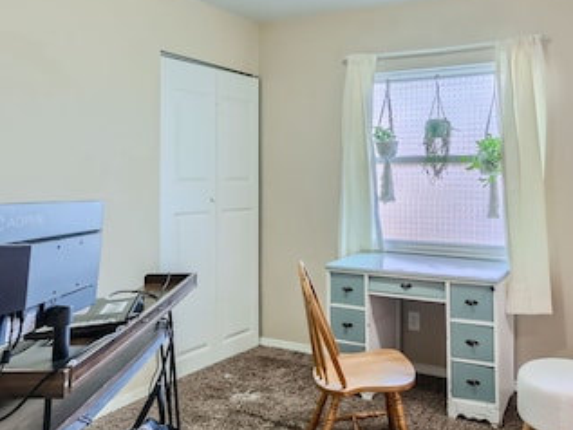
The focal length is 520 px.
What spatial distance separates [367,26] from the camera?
3.46m

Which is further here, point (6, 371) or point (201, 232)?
point (201, 232)

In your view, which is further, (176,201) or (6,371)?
(176,201)

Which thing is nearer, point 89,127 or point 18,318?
point 18,318

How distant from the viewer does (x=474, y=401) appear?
2710 mm

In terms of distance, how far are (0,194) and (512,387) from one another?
280cm

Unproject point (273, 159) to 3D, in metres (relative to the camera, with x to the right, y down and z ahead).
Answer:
(-0.07, -0.42, 3.96)

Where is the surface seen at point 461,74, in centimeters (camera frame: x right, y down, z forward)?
(112, -89, 314)

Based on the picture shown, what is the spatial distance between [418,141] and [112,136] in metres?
1.83

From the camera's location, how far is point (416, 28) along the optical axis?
326cm

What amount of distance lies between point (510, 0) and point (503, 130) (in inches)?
31.7

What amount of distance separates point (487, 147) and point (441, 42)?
75 cm

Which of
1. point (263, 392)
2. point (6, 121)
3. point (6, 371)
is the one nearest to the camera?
point (6, 371)

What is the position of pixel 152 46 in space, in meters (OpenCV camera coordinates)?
(-0.77, -1.02, 3.22)

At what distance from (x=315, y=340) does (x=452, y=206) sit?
4.84 ft

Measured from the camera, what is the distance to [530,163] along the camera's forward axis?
9.13 ft

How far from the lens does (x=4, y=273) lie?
4.91 feet

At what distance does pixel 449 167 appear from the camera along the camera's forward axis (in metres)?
3.24

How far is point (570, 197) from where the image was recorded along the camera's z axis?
2780mm

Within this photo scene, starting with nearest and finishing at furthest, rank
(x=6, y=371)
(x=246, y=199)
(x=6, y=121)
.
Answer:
(x=6, y=371) → (x=6, y=121) → (x=246, y=199)

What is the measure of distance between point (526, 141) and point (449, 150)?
21.3 inches

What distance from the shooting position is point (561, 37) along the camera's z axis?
2727mm

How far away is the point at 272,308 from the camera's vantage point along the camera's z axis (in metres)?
4.05
